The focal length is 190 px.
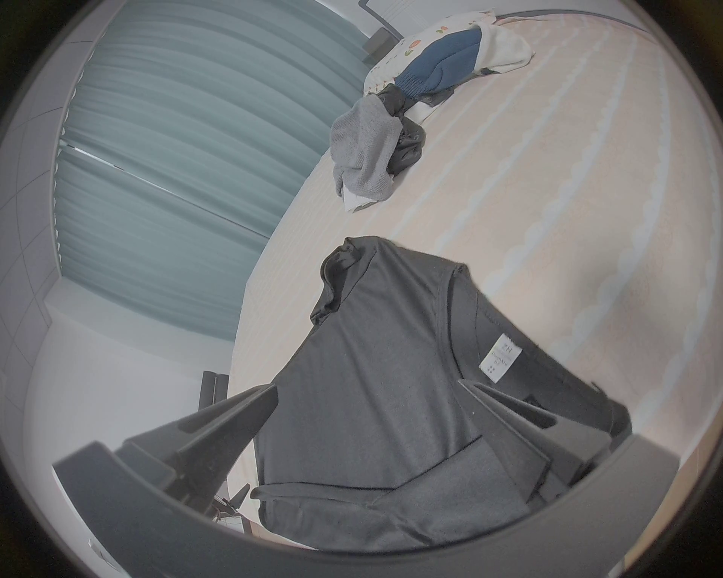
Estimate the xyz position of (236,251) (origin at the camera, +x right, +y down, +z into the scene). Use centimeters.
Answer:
(-108.5, -32.9, 150.2)

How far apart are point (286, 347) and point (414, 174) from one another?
0.425 metres

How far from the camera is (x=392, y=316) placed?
214 millimetres

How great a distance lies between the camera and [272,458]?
297mm

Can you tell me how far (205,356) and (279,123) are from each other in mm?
2511

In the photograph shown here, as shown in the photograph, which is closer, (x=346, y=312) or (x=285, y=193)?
(x=346, y=312)

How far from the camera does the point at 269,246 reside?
3.813 feet

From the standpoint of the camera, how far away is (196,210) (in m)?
1.176

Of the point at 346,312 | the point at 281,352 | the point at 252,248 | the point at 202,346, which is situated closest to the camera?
the point at 346,312

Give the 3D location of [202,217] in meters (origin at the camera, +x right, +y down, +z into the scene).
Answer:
(-1.272, -0.574, 1.228)

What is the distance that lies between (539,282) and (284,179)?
61.16 inches

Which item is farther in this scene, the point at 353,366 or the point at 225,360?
the point at 225,360

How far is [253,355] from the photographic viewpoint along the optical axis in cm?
61.8

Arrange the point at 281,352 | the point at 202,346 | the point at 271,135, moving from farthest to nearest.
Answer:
the point at 202,346 > the point at 271,135 > the point at 281,352

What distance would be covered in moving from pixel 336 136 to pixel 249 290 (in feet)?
3.867

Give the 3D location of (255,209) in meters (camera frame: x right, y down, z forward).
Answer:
(-0.817, -0.622, 1.331)

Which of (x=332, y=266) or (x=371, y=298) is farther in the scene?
(x=332, y=266)

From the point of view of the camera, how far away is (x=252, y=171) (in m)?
1.149

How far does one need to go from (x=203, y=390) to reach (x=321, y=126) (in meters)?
2.665

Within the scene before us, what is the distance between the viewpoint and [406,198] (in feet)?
0.897

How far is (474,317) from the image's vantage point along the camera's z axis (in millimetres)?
149

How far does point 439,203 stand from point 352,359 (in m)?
0.224

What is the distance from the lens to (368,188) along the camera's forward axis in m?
0.287
